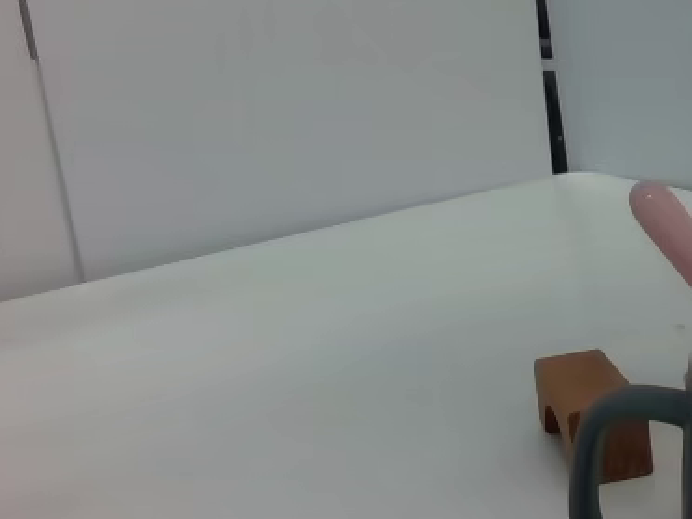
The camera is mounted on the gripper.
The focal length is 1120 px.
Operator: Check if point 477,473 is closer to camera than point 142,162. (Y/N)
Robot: Y
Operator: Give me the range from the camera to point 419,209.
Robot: 91.4 centimeters from the camera.
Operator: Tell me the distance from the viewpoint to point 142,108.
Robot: Close to 84.0 centimeters.
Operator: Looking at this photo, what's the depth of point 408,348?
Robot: Approximately 59.6 centimeters.
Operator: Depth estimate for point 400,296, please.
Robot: Around 69.2 centimeters.
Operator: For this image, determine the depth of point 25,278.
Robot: Roughly 84.0 centimeters from the viewpoint.
